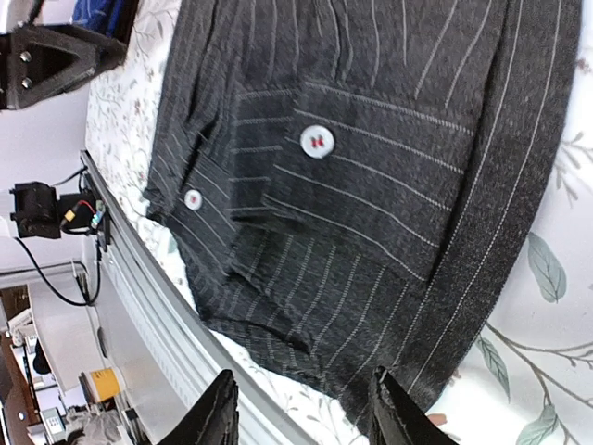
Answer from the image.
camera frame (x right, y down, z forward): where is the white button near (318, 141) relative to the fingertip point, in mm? (6, -81, 17)
